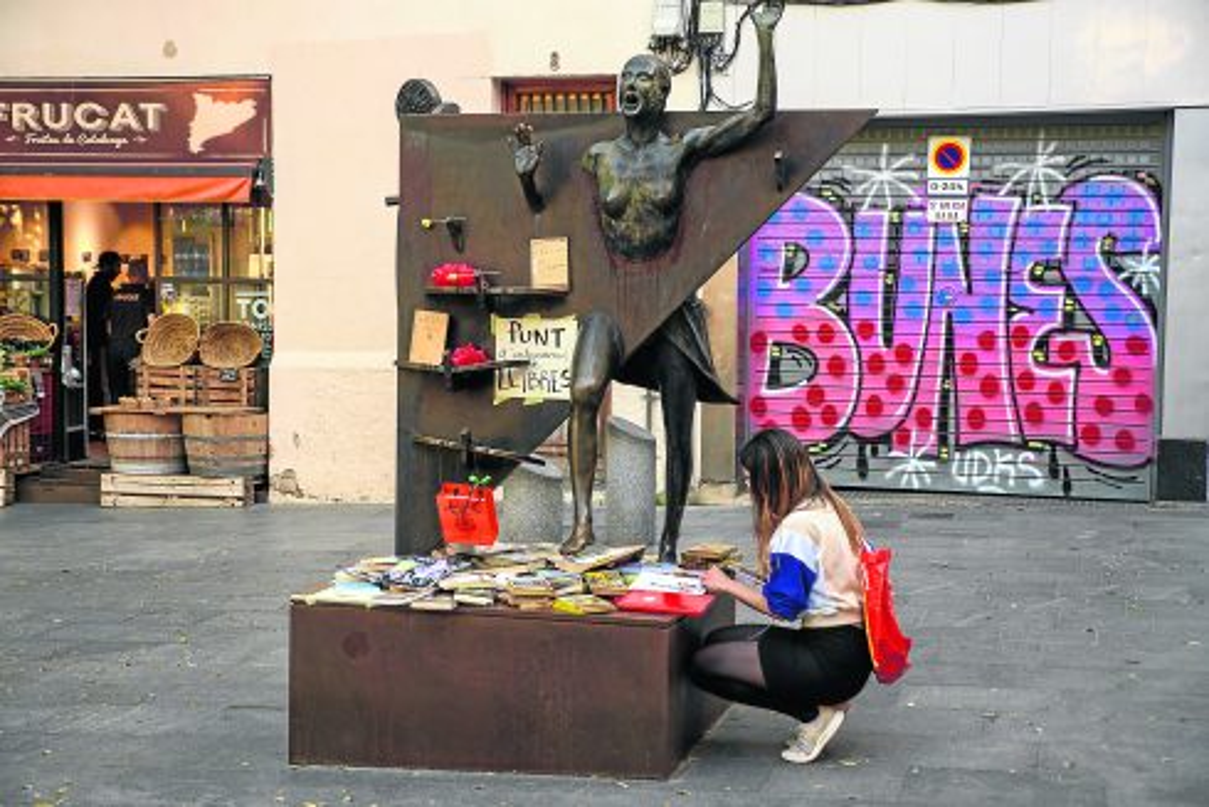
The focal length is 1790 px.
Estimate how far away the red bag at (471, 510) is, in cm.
687.9
